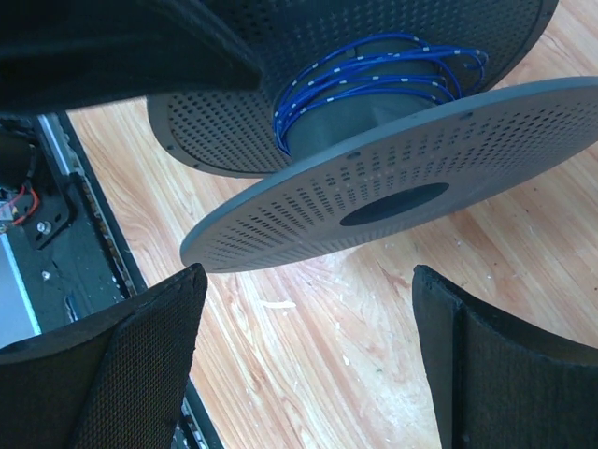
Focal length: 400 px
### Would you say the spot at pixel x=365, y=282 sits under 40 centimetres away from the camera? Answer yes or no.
Yes

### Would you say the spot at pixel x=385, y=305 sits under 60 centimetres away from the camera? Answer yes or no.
Yes

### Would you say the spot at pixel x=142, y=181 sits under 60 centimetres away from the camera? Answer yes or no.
Yes

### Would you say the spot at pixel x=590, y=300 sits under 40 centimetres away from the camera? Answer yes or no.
Yes

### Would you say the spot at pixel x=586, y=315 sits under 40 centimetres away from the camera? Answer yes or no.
Yes

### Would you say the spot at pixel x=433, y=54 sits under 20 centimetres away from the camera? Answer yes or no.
Yes

